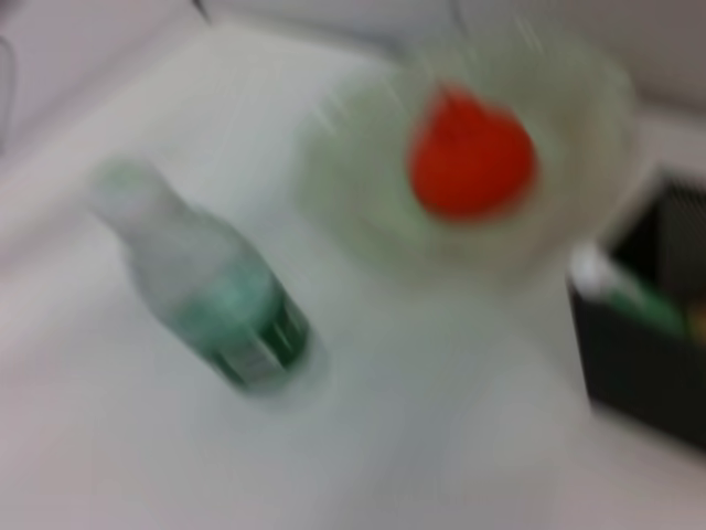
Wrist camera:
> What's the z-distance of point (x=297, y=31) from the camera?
The camera is 0.762m from point (x=297, y=31).
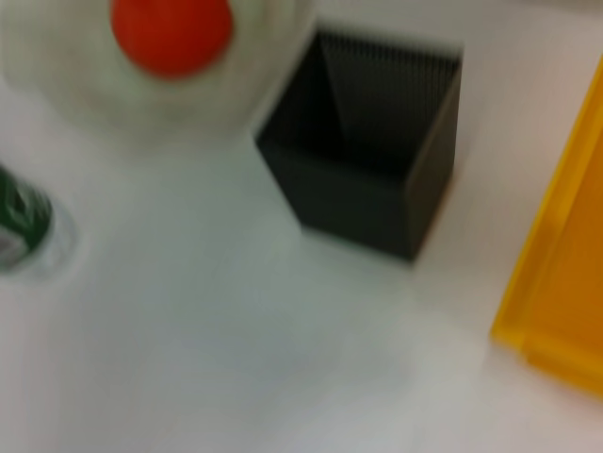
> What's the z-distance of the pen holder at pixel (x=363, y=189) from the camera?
The camera is 0.255m from the pen holder at pixel (x=363, y=189).
